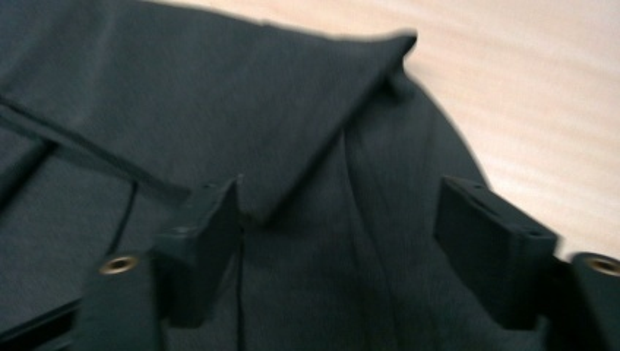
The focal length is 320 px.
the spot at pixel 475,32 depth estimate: 0.229 m
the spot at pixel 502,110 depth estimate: 0.201 m
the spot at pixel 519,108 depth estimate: 0.201 m
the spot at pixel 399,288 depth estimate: 0.155 m
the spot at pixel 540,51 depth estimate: 0.220 m
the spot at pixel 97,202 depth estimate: 0.181 m
